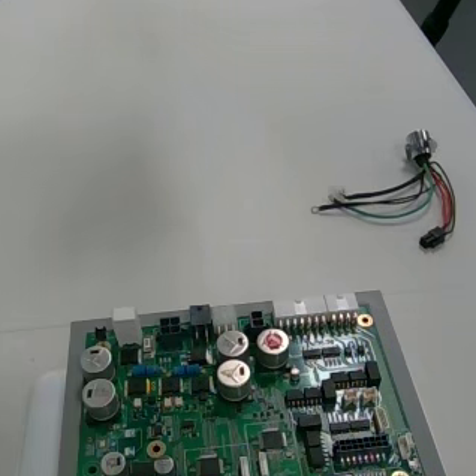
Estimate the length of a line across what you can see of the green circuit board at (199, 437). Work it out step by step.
Real size ≈ 17.0 cm
Opposite edges: (78, 450), (404, 416)
Size in pixels = √((404 − 78)² + (450 − 416)²) = 328 px
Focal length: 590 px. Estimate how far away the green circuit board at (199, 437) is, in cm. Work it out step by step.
Distance from the camera = focal length × real size / size in pixels = 590 × 17.0 / 328 = 30.6 cm
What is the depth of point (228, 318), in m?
0.34
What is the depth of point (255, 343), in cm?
34.0
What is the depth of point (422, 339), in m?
0.52
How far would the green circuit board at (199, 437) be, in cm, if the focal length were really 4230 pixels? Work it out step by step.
Distance from the camera = focal length × real size / size in pixels = 4230 × 17.0 / 328 = 219.2 cm
